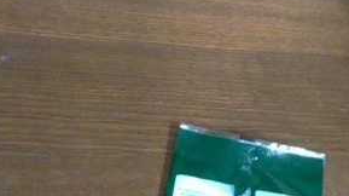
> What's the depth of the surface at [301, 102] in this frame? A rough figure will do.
37 centimetres.
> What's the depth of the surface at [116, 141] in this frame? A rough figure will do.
35 centimetres.
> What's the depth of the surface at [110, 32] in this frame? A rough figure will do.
38 centimetres.
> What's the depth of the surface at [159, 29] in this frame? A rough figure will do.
38 centimetres.
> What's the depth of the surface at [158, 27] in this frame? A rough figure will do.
38 centimetres.
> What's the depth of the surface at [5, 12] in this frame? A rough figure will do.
37 centimetres.
